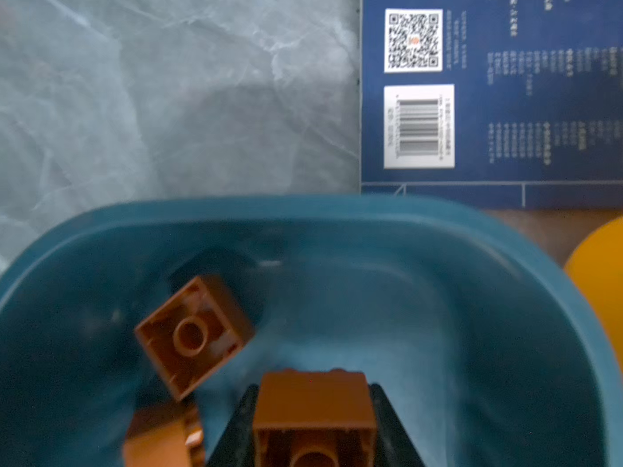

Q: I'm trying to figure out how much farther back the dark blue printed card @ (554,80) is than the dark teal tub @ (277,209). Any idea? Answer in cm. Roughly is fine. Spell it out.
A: Five centimetres.
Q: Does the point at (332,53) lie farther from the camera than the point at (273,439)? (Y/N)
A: Y.
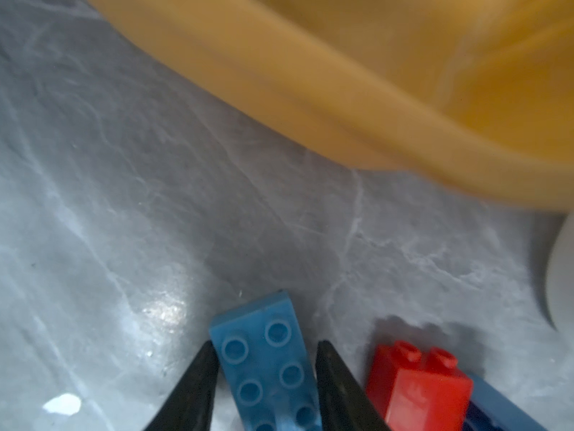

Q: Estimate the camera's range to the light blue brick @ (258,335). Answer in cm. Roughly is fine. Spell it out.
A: Eight centimetres.
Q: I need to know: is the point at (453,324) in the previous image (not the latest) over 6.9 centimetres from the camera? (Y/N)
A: Y.
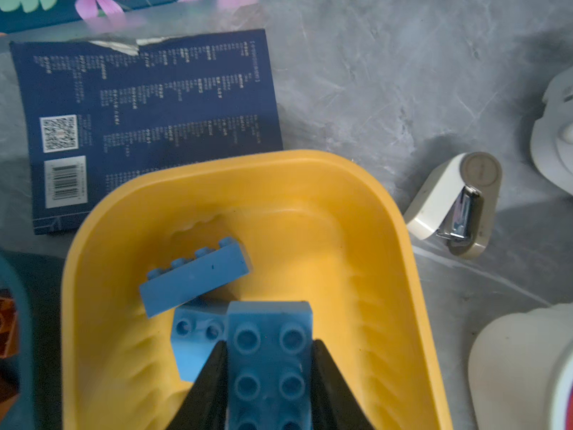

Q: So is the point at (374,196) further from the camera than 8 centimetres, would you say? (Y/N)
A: Y.
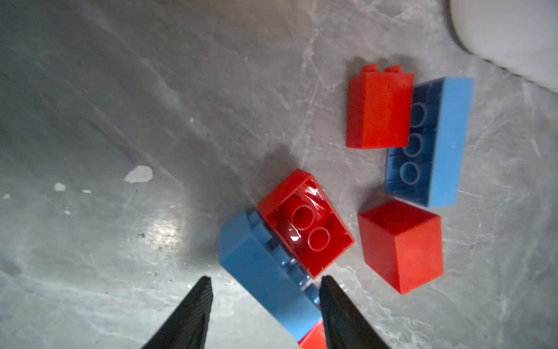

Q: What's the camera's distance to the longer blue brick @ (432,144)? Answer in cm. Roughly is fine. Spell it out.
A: Eleven centimetres.
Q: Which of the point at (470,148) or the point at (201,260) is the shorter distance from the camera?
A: The point at (201,260).
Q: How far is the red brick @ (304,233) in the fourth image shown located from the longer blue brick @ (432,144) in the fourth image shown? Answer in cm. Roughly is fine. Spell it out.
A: Eight centimetres.
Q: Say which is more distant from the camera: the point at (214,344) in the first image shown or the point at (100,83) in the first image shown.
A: The point at (100,83) in the first image shown.
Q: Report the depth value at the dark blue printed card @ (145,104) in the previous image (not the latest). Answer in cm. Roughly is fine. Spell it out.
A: Eighteen centimetres.
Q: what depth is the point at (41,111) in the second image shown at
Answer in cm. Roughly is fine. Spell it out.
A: Eight centimetres.
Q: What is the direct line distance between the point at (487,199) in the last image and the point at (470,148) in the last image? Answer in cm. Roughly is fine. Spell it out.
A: Five centimetres.
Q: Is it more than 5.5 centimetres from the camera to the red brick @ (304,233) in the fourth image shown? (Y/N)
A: Y.
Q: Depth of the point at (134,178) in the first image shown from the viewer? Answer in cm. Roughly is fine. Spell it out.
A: Fifteen centimetres.
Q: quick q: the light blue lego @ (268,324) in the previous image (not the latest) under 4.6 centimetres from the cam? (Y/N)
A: N.
